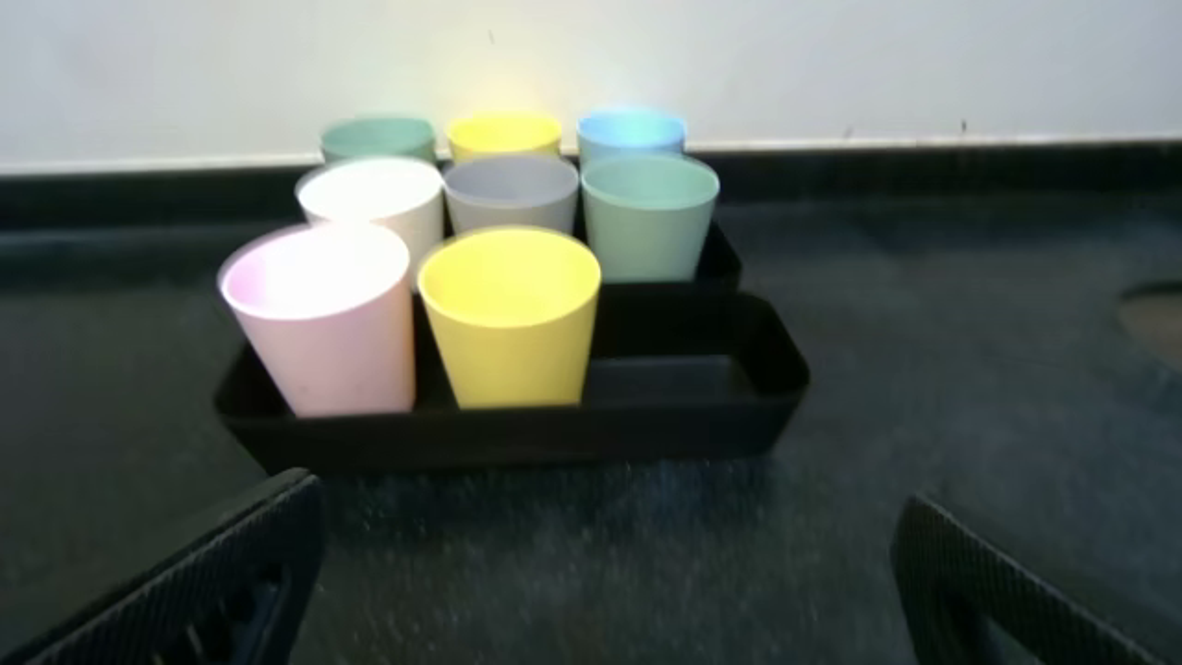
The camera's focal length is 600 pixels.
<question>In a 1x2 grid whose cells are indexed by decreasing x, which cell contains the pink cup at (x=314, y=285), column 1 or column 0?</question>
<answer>column 1</answer>
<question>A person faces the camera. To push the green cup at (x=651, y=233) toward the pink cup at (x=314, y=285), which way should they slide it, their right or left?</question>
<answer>right</answer>
